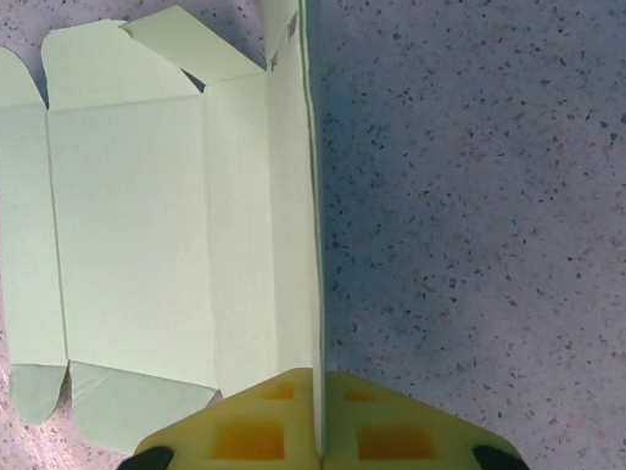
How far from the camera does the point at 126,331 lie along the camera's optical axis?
0.26 m

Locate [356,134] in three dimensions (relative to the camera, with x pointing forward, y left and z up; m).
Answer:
(0.233, -0.021, 0.050)

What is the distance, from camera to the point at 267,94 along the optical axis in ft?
0.75

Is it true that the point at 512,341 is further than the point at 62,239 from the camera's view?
No

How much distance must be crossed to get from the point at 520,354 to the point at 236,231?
0.481 ft

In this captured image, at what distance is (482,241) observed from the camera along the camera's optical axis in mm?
223

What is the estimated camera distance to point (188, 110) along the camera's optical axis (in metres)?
0.24

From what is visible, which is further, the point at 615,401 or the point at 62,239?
the point at 62,239

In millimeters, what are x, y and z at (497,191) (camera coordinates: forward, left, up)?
(221, -86, 20)

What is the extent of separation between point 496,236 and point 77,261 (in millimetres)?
218

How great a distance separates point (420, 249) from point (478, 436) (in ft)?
0.55

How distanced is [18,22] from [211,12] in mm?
119

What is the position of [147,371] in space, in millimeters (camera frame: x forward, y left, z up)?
(255, 88, -73)

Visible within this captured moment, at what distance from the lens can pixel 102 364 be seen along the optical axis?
0.26 metres

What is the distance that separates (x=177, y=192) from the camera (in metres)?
0.24

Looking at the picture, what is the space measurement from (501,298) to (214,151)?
0.15 metres

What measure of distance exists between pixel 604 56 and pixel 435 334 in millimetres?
148

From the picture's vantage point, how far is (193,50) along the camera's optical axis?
0.765 ft

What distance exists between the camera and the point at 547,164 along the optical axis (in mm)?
216

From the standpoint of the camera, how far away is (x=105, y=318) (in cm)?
25.9

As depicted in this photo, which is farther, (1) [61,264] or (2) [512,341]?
(1) [61,264]
